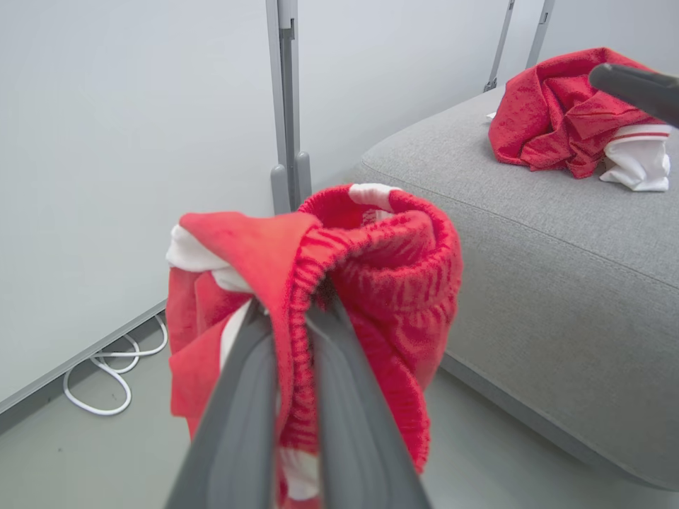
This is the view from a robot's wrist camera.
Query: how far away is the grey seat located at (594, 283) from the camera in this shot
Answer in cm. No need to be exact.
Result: The camera is 36 centimeters from the grey seat located at (594, 283).
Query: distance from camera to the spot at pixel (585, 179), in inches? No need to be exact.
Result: Its depth is about 16 inches.
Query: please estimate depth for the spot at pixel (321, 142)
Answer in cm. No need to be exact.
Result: Depth: 81 centimeters.
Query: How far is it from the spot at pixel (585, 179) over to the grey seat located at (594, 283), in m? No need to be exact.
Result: Just about 0.13 meters.
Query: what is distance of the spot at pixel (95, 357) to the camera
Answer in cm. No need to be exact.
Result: It's about 60 centimeters away.
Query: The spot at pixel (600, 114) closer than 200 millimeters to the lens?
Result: no
